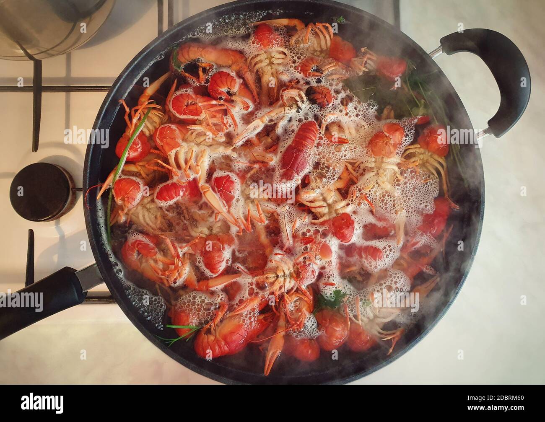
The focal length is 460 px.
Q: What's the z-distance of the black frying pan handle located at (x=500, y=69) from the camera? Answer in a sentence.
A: The camera sees the black frying pan handle located at (x=500, y=69) at a depth of 336 mm.
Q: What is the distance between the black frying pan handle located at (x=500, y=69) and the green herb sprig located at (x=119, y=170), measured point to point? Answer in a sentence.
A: A string stretched from the black frying pan handle located at (x=500, y=69) to the green herb sprig located at (x=119, y=170) would measure 302 mm.
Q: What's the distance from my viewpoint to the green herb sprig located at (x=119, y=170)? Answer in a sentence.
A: The green herb sprig located at (x=119, y=170) has a depth from the camera of 369 mm.
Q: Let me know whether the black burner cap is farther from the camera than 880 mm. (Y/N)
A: N
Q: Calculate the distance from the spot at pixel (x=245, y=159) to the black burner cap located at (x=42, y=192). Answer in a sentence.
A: The distance separating the spot at pixel (x=245, y=159) and the black burner cap located at (x=42, y=192) is roughly 179 mm.
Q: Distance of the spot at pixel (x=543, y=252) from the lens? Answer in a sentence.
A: The picture puts the spot at pixel (x=543, y=252) at a depth of 450 mm.
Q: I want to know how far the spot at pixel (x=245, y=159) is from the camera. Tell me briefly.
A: The spot at pixel (x=245, y=159) sits 387 mm from the camera.
